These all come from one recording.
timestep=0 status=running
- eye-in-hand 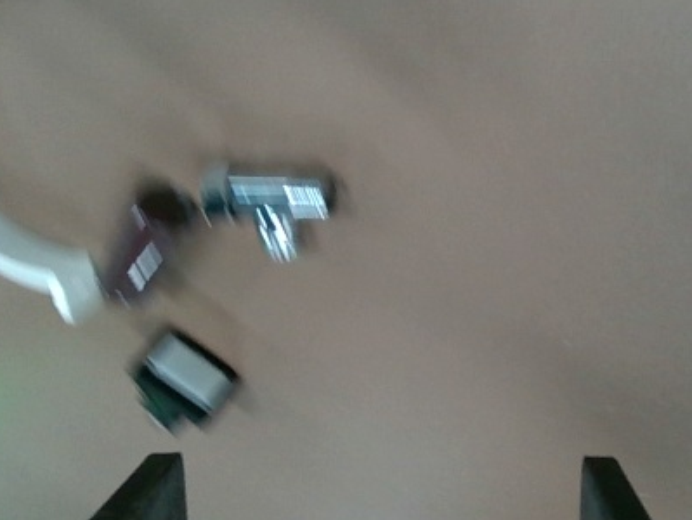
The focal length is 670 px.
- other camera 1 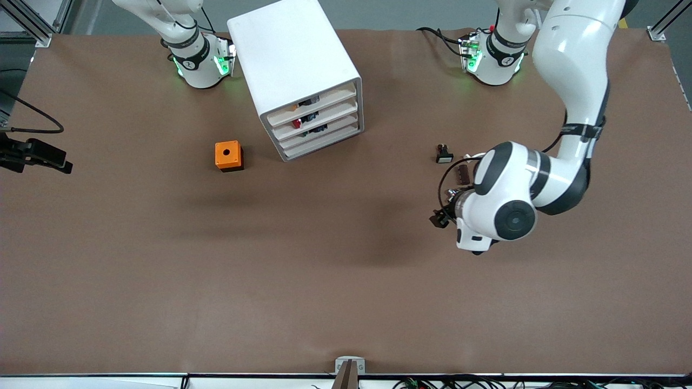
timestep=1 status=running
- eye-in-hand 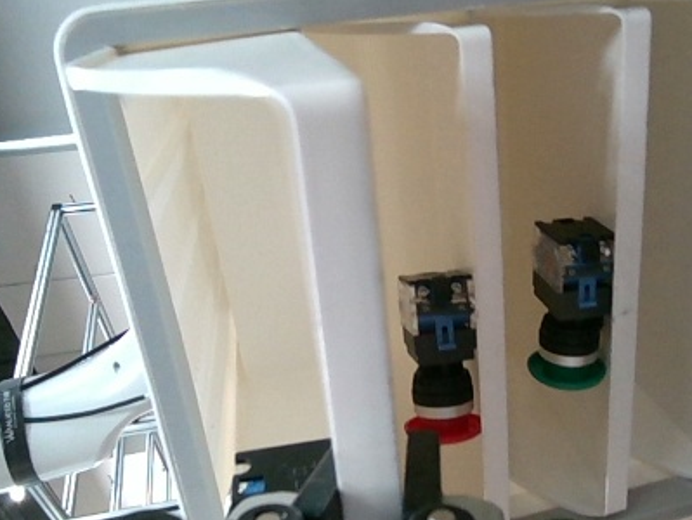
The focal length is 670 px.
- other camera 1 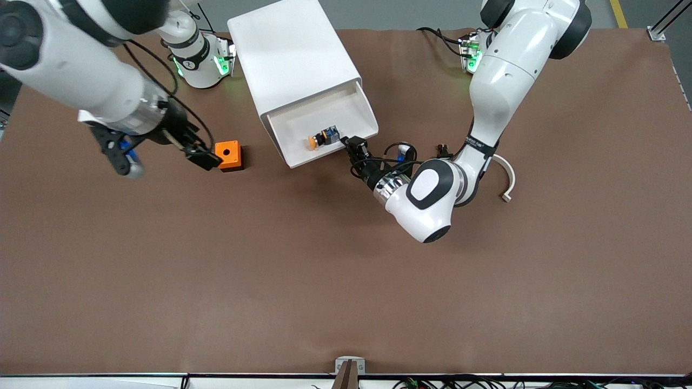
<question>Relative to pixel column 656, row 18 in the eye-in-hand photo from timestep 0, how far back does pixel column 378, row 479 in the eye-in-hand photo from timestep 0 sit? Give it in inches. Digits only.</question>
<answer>6.7</answer>
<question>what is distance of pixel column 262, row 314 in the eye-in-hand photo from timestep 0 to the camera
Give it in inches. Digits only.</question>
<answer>14.1</answer>
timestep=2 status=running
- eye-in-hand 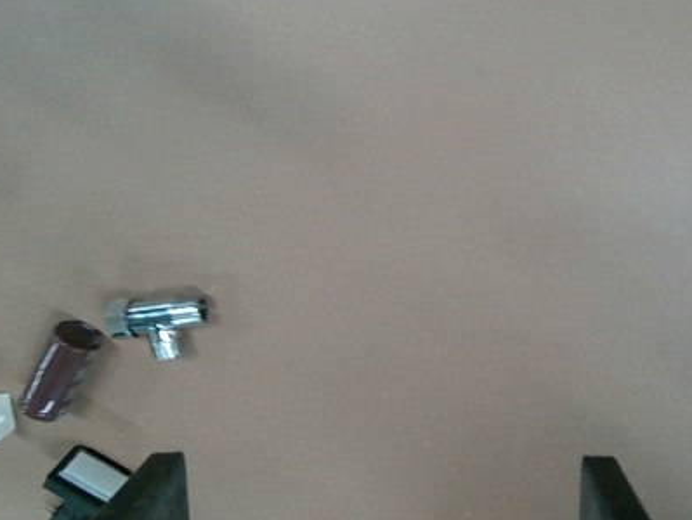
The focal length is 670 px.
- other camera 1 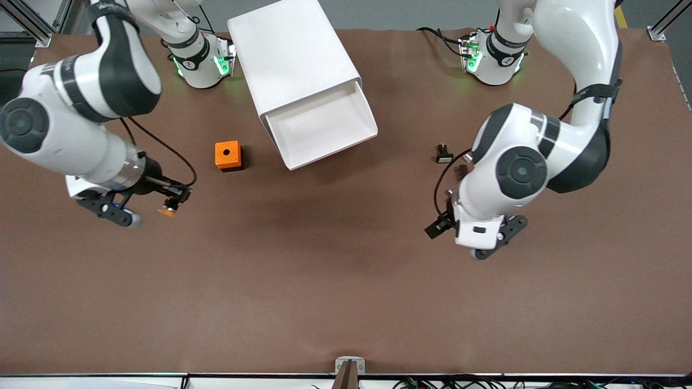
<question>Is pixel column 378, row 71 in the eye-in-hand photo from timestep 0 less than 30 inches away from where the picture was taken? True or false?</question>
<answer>true</answer>
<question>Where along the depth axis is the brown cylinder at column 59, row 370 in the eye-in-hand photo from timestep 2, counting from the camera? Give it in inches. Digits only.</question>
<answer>17.4</answer>
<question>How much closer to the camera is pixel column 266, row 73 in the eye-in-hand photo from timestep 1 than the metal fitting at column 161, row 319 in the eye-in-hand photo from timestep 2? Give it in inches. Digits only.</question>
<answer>11.9</answer>
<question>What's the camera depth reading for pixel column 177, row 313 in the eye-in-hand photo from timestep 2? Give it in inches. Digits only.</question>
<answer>16.7</answer>
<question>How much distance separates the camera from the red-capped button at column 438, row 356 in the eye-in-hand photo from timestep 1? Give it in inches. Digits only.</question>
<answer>12.0</answer>
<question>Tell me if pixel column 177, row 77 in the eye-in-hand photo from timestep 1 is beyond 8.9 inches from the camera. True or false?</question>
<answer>false</answer>
